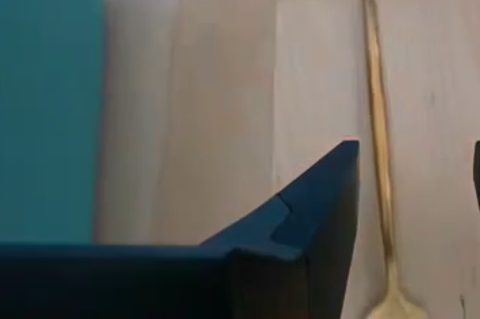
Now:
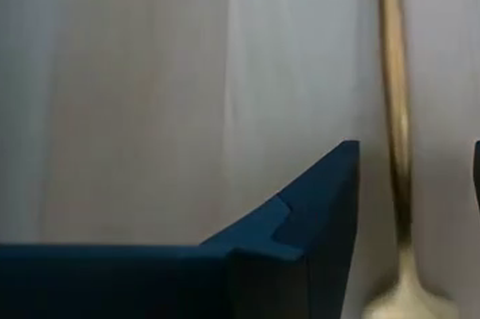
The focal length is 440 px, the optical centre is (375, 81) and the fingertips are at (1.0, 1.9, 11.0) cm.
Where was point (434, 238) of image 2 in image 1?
[414, 263]
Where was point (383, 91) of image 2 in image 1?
[373, 158]
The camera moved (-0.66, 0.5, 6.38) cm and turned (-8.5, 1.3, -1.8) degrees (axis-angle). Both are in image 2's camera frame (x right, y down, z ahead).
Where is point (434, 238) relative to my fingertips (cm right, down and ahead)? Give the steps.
Match in image 1: (414, 263)
Lens distortion: small
Corrected for the turn = (414, 263) rotated by (8.5, -1.3, 1.8) degrees = (398, 191)
Parallax in y = 191 - 238 = -47 px
Pixels from centre = 191 - 81 = 110 px
Depth = (focal length * move down - pixels from centre * move ahead) / parallax = (440 * 0.5 - 110 * 6.38) / (-47) = (220 - 701.8) / (-47) = -481.8 / (-47) = 10.3 cm
Right of the camera = (x - centre x) * depth / focal length = (434 - 375) * 10.3 / 440 = 1.4 cm
Down from the camera = (y - centre y) * depth / focal length = (238 - 81) * 10.3 / 440 = 3.7 cm
From the fingertips = (right, down, depth) - fingertips = (1.4, 3.7, 10.3) - (1.0, 1.9, 11.0) = (0.4, 1.8, -0.7) cm
Is that point where the fingertips would close? maybe
